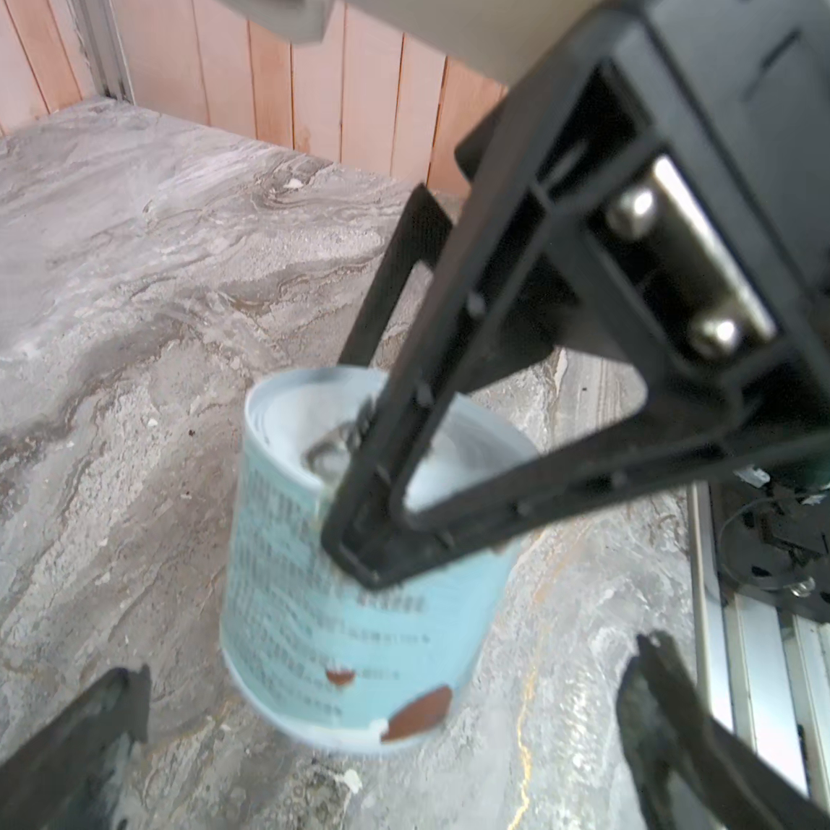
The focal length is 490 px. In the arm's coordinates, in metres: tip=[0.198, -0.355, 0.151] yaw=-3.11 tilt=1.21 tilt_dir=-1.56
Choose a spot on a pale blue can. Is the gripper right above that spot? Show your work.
Pale blue can: at (348, 638)
Going straight down, the gripper lands at: (368, 709)
Error right in the picture ≈ -0.005 m
Error up in the picture ≈ 0.009 m
Picture right, in the arm's axes = (cos(yaw), sin(yaw)) = (cos(-3.11), sin(-3.11)) = (-1.000, -0.032)
Picture up, in the arm's axes = (-sin(yaw), cos(yaw)) = (0.032, -1.000)
Move = error right × picture right + error up × picture up = -0.005 × (-1.000, -0.032) + 0.009 × (0.032, -1.000) = (0.005, -0.009) m
New position = tip + move = (0.198, -0.355) + (0.005, -0.009) = (0.203, -0.364) m
Length of the move = √(0.005² + (-0.009)²) = 0.010 m
Lined up (within 0.02 m)? 0.010 < 0.02, so yes
